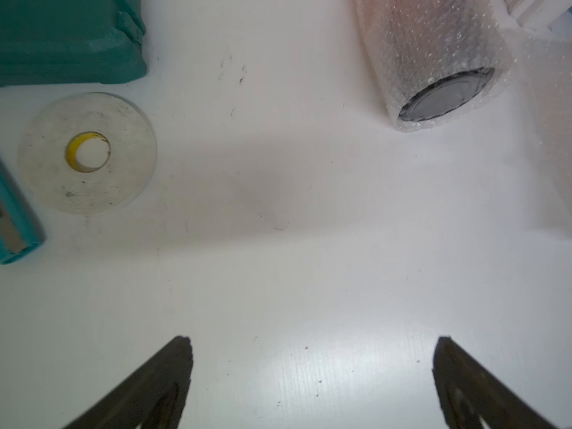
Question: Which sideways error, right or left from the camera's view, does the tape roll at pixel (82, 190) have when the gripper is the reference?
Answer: Left

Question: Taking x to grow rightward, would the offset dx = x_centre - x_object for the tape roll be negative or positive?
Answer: Positive

